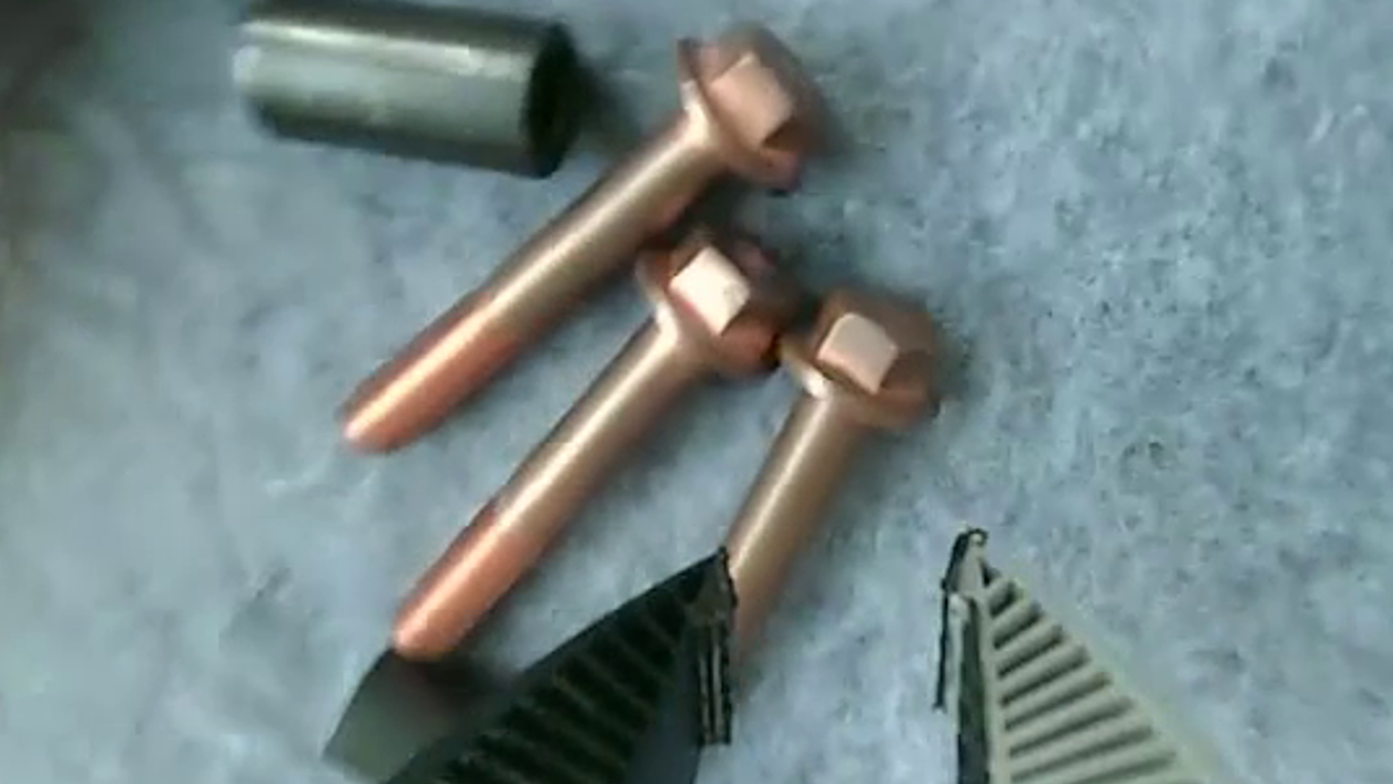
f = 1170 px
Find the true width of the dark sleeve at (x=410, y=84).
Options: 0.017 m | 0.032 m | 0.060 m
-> 0.017 m
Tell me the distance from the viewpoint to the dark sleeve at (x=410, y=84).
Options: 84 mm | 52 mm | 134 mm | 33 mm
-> 134 mm
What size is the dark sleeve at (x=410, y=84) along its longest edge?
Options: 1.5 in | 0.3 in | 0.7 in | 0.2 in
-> 1.5 in
